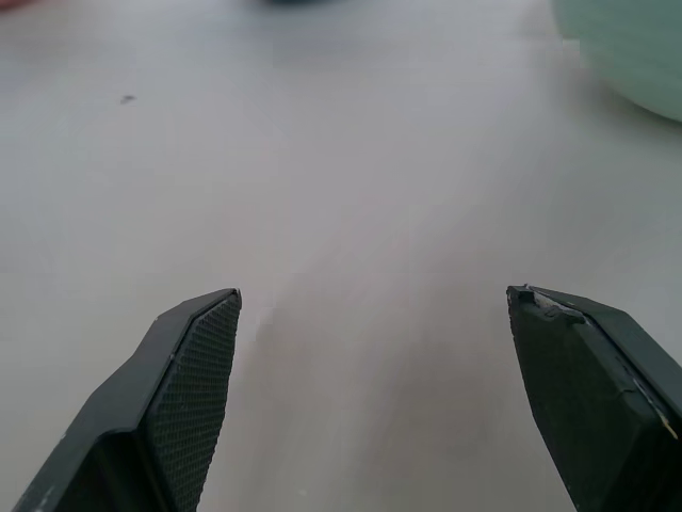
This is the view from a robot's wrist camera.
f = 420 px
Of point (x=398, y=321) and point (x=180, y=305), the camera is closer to point (x=180, y=305).
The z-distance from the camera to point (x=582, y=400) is 2.7 inches.
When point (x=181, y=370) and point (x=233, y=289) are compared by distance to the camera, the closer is point (x=181, y=370).
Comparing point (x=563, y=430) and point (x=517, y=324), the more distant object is point (x=517, y=324).
